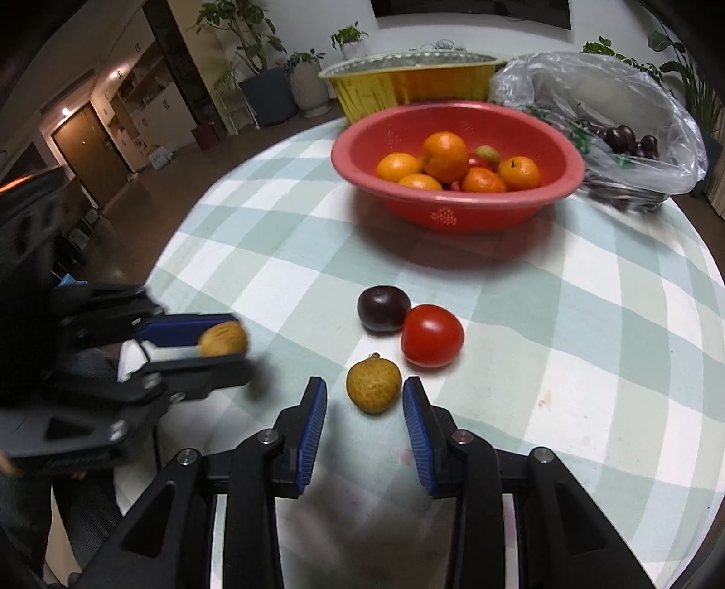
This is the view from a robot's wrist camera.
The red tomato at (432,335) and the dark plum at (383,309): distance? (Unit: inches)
1.3
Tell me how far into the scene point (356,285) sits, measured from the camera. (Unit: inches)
7.2
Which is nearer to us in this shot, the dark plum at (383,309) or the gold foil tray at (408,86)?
dark plum
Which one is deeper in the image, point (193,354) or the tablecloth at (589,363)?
point (193,354)
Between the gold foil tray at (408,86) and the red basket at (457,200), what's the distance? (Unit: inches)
7.7
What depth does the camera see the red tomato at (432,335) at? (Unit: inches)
5.0
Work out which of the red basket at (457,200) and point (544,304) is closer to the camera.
red basket at (457,200)
